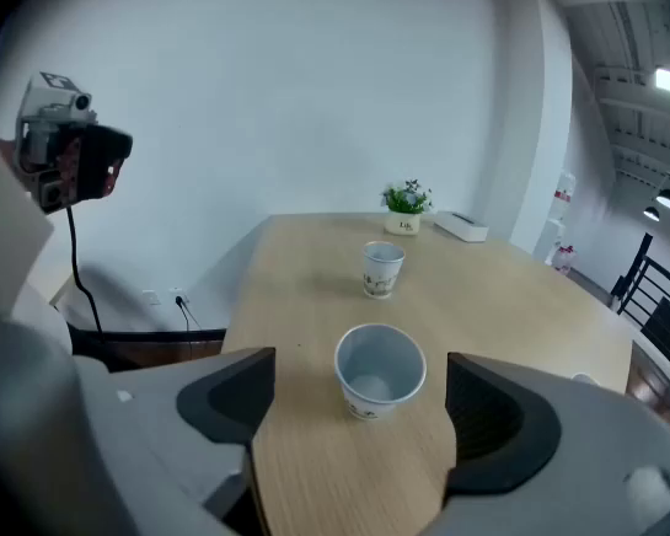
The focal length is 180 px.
Euclidean distance the spot at [305, 414] to the spot at [414, 248] (m) = 0.500
sensor-to-spot at [448, 102] distance (m) = 0.625
lens-to-spot at [412, 135] distance (m) = 0.709
distance camera to the spot at [508, 252] (m) = 0.531
the spot at [305, 414] range from camera (m) = 0.172
the spot at [414, 248] depth (from camera) (m) = 0.528
